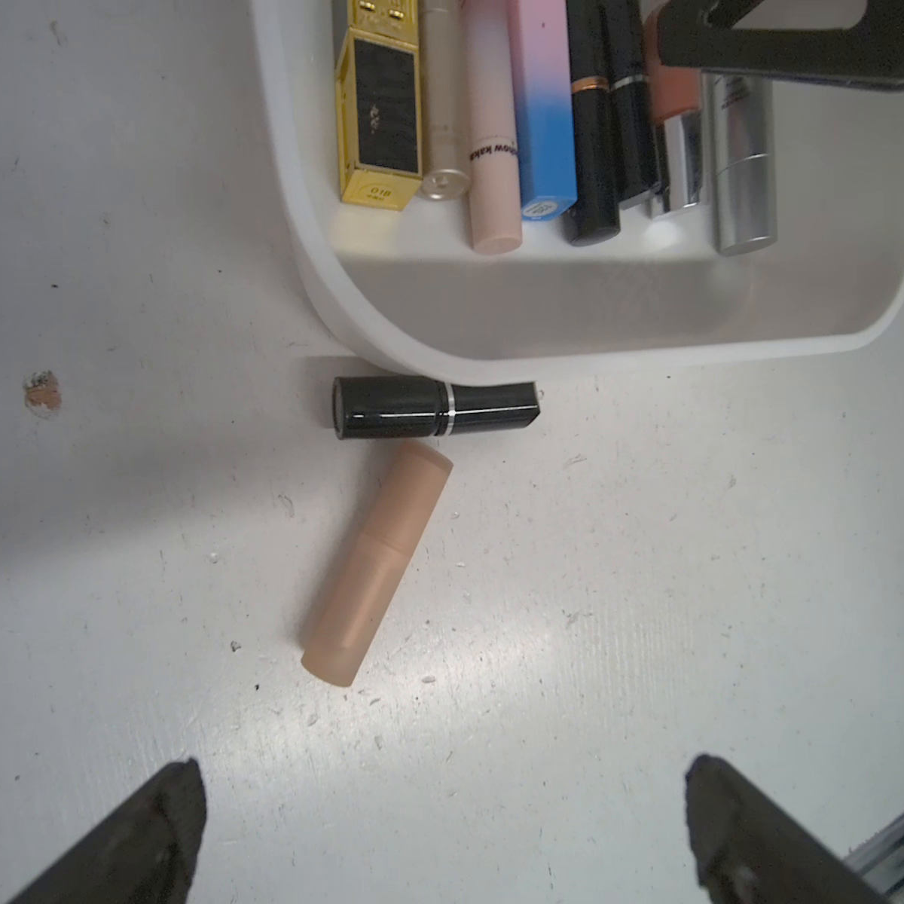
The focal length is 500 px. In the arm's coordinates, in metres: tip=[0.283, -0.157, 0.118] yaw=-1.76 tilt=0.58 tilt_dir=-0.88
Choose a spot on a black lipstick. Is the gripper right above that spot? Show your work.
Black lipstick: at (435, 404)
Spot straight below the gripper: (318, 625)
Offset right in the picture ≈ 0.041 m
Offset up in the picture ≈ 0.075 m
Picture right, in the arm's axes = (cos(yaw), sin(yaw)) = (cos(-1.76), sin(-1.76)) = (-0.188, -0.982)
Picture up, in the arm's axes = (-sin(yaw), cos(yaw)) = (0.982, -0.188)
Move = offset right * picture right + offset up * picture up = 0.041 * (-0.188, -0.982) + 0.075 * (0.982, -0.188) = (0.066, -0.054) m
New position = tip + move = (0.283, -0.157) + (0.066, -0.054) = (0.349, -0.211) m
Length of the move = sqrt(0.066^2 + (-0.054)^2) = 0.085 m
Lined up (within 0.02 m)? 0.085 >= 0.02, so no
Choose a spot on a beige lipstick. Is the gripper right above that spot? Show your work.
Beige lipstick: at (377, 563)
Spot straight below the gripper: (318, 625)
Offset right in the picture ≈ 0.021 m
Offset up in the picture ≈ 0.021 m
Picture right, in the arm's axes = (cos(yaw), sin(yaw)) = (cos(-1.76), sin(-1.76)) = (-0.188, -0.982)
Picture up, in the arm's axes = (-sin(yaw), cos(yaw)) = (0.982, -0.188)
Move = offset right * picture right + offset up * picture up = 0.021 * (-0.188, -0.982) + 0.021 * (0.982, -0.188) = (0.017, -0.025) m
New position = tip + move = (0.283, -0.157) + (0.017, -0.025) = (0.300, -0.182) m
Length of the move = sqrt(0.017^2 + (-0.025)^2) = 0.030 m
Lined up (within 0.02 m)? 0.030 >= 0.02, so no
